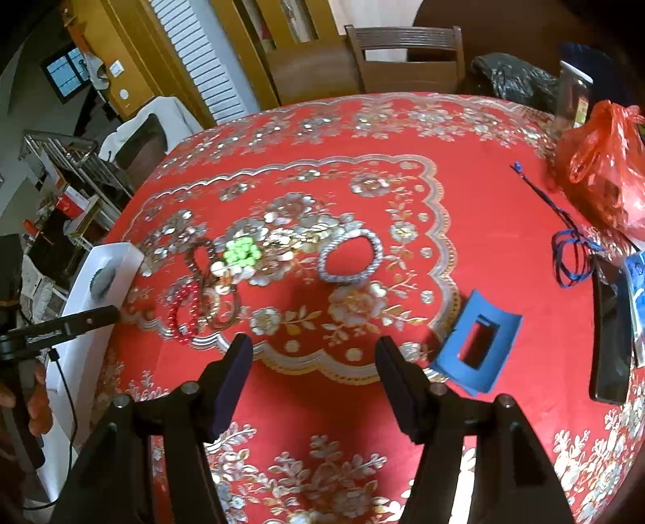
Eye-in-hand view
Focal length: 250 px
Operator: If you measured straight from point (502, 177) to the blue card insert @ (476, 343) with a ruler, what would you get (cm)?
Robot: 22.4
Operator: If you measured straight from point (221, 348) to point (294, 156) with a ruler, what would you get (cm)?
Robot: 29.1
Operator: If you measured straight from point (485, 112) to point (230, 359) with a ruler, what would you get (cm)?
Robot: 55.1
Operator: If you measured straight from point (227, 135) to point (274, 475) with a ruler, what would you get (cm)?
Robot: 62.0
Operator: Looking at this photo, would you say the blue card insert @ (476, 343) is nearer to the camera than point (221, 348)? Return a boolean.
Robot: true
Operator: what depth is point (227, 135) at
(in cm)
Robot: 49.1
